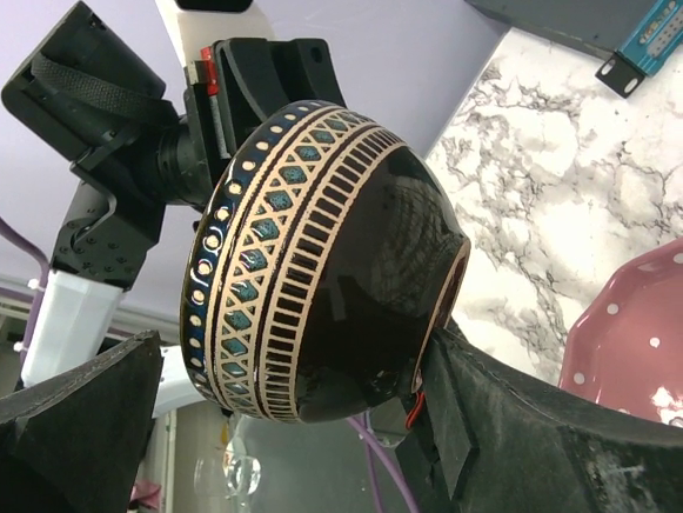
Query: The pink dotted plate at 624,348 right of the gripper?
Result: Yes.
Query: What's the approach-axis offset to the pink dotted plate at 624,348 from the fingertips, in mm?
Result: 67 millimetres.
